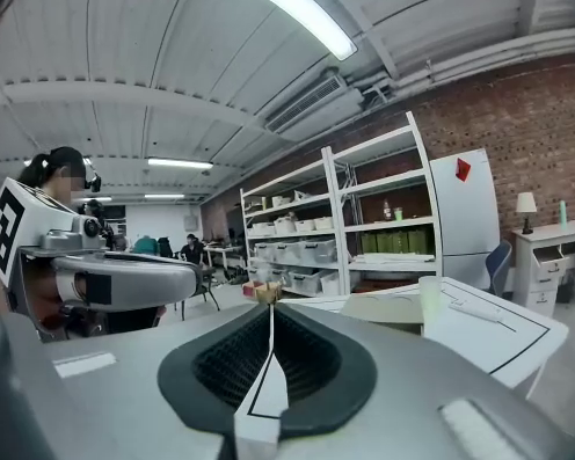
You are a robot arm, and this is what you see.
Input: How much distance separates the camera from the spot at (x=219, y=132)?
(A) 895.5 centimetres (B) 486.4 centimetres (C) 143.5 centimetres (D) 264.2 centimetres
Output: D
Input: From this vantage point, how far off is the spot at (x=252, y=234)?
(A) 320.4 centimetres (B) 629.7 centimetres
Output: A
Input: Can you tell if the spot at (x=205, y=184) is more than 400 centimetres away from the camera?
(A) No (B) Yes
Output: B
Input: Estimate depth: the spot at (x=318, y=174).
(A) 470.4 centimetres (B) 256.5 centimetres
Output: B
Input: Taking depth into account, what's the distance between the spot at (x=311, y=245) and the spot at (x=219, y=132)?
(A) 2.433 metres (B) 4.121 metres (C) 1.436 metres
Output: A
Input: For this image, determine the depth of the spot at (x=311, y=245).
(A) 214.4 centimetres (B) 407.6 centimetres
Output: A
